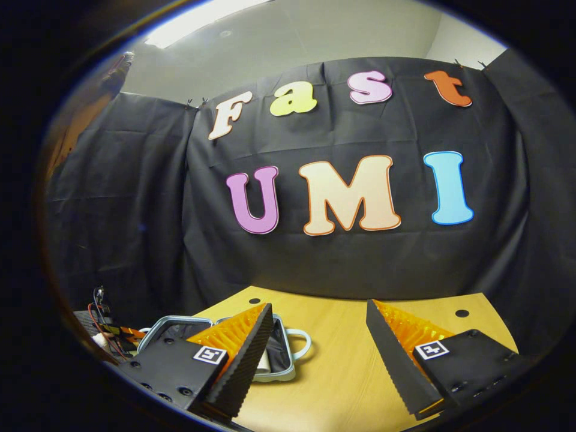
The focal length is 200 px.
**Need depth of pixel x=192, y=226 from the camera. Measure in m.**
approximately 1.094m

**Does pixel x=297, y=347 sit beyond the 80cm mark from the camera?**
no

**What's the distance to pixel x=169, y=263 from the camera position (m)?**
approximately 0.993m

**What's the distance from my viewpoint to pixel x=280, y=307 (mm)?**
approximately 753mm

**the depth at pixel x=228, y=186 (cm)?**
approximately 94.6cm

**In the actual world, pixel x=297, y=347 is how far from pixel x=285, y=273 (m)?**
approximately 0.401m

